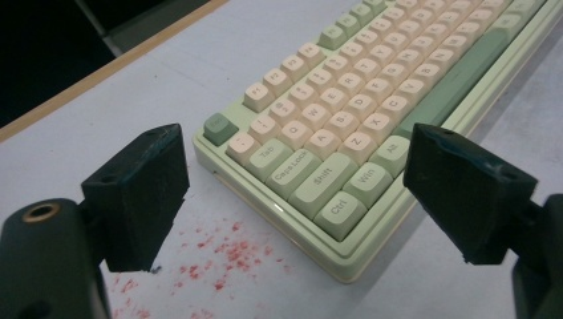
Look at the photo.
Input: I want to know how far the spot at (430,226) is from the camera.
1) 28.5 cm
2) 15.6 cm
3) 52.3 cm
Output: 2
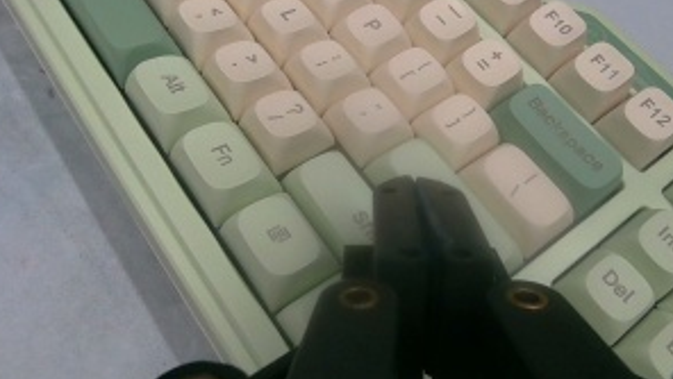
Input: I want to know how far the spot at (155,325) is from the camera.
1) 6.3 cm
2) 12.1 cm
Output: 2
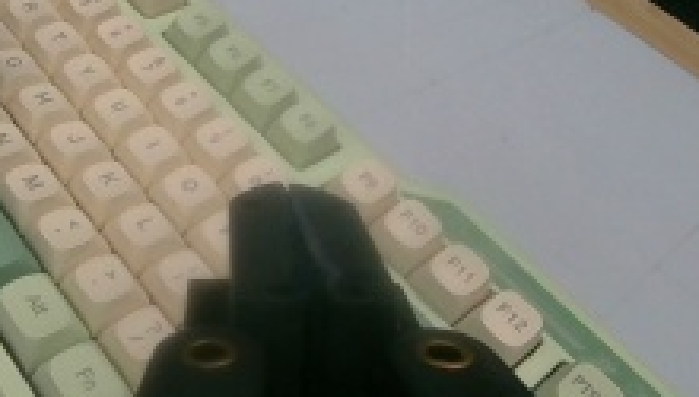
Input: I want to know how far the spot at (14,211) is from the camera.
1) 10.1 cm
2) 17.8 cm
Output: 2
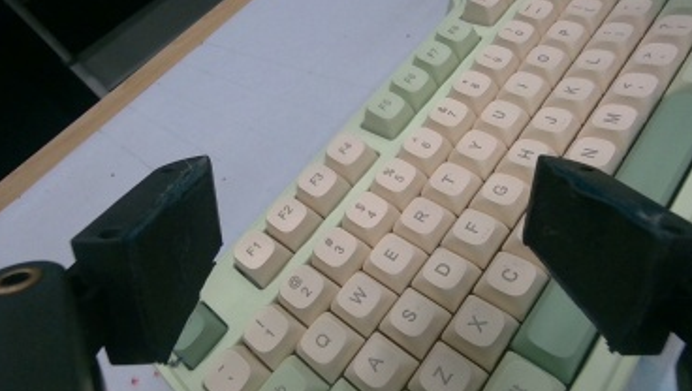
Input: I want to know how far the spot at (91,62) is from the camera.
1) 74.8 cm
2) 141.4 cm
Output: 2
